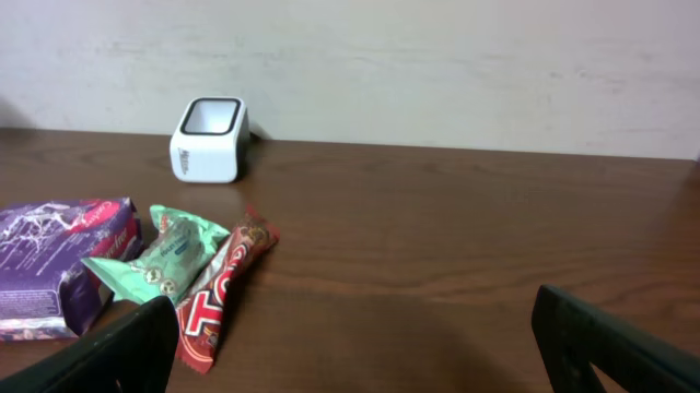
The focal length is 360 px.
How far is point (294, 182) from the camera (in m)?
0.493
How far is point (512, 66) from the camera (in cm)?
53.4
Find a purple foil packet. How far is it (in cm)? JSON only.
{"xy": [57, 233], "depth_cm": 29.3}
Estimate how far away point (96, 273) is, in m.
0.269
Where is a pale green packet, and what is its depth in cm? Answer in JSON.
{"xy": [159, 274], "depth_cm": 28.1}
